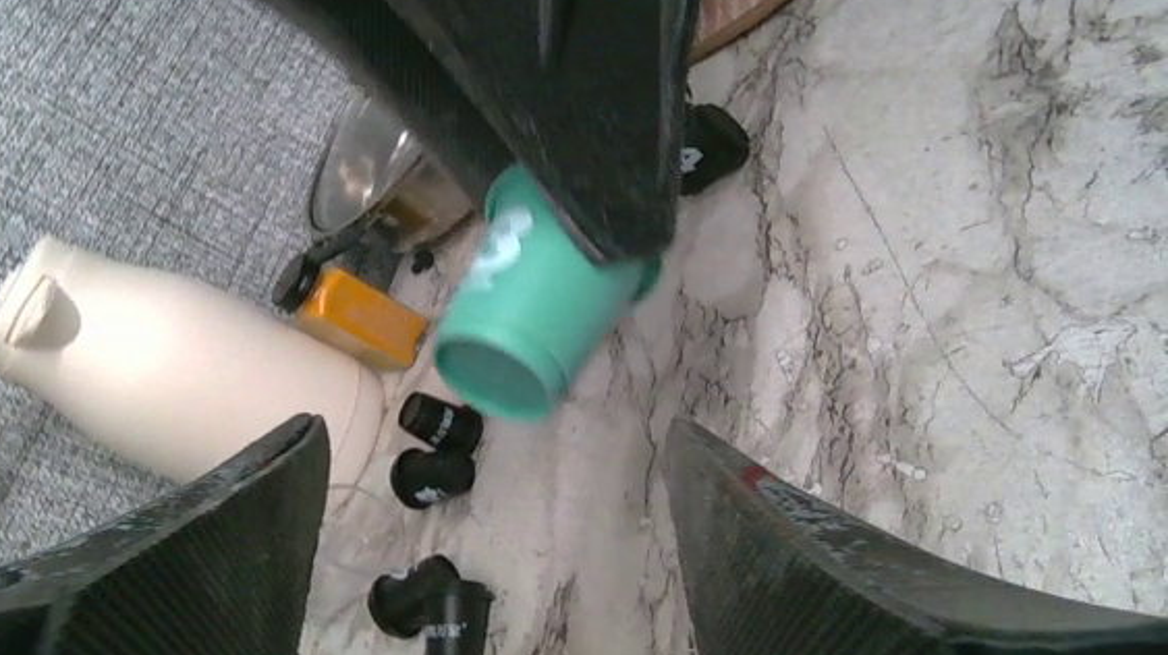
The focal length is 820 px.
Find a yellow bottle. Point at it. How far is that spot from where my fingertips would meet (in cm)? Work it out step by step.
Where the fingertips would meet: at (469, 434), depth ≈ 15.0 cm
Yellow bottle: at (330, 303), depth ≈ 56.0 cm
Forward = object depth - fingertip depth = 56.0 - 15.0 = 41.0 cm
Right of the fingertips ≈ -11.3 cm
Down from the fingertips ≈ -4.1 cm
Total distance = sqrt(forward^2 + right^2 + down^2) = sqrt(41.0^2 + (-11.3)^2 + (-4.1)^2) = 42.7 cm
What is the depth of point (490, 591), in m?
0.40
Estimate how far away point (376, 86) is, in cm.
16.3
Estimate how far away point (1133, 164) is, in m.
0.27
